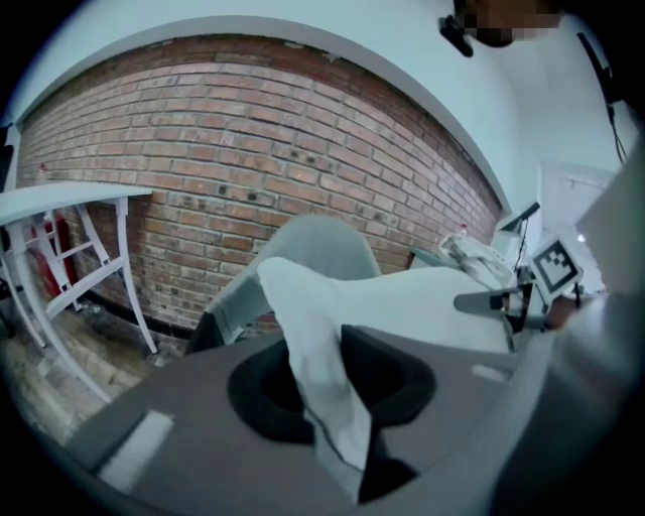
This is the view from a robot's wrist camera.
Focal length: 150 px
Tell me the distance from the viewpoint to pixel 315,190. No need to be exact.

Around 53 centimeters.

Tell me the distance from the viewpoint to the chair at 313,247. No need to be exact.

Around 40 centimeters.

Tell me the distance from the viewpoint to pixel 252,256. No need to be exact.

Around 55 centimeters.

Tell me the distance from the viewpoint to pixel 444,133. No need to be exact.

Around 56 centimeters.

